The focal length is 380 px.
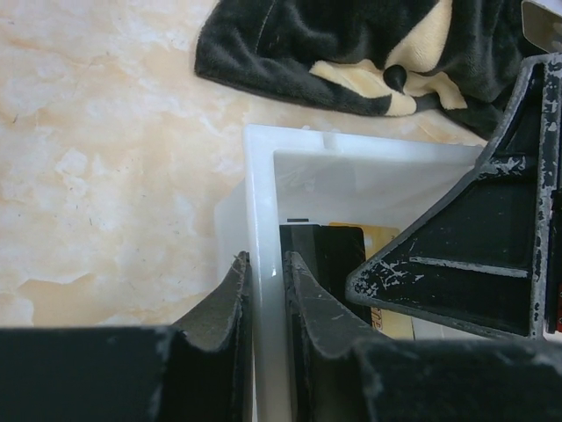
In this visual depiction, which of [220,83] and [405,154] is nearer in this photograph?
[405,154]

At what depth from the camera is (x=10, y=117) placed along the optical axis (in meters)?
0.206

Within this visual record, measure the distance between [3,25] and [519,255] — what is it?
306mm

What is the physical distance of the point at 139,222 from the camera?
8.14 inches

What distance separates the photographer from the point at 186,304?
0.196m

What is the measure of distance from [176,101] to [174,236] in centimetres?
9.9

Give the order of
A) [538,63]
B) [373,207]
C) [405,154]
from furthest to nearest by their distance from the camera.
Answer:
[373,207], [405,154], [538,63]

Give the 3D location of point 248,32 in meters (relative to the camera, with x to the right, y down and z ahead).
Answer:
(-0.025, -0.138, 0.292)

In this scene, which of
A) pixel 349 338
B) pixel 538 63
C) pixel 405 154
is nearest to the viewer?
pixel 349 338

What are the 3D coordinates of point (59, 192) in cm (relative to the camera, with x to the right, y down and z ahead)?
(-11.8, -1.0, 19.8)

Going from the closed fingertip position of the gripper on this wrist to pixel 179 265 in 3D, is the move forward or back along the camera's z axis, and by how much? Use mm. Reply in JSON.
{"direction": "forward", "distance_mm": 55}

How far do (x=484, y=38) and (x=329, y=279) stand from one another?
0.231 m

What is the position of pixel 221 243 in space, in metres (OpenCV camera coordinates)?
(-0.033, 0.018, 0.211)

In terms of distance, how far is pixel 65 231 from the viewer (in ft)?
0.623

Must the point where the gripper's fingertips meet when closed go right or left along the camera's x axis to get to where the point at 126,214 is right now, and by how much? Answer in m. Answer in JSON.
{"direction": "left", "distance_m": 0.081}

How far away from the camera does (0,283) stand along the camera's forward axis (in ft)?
0.554

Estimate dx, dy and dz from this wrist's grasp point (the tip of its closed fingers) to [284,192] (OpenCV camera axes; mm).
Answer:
(5, -28, 23)

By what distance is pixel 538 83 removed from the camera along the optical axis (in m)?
0.137

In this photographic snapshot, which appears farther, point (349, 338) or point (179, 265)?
point (179, 265)

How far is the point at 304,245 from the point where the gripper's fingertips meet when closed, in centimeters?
4.3

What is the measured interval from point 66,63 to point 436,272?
0.805 ft

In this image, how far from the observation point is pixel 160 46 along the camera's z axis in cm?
27.2

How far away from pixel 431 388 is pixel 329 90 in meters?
0.289

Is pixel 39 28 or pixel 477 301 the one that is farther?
pixel 39 28

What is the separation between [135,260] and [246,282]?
0.352ft

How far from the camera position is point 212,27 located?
0.938ft

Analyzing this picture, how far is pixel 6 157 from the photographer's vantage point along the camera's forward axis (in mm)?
195
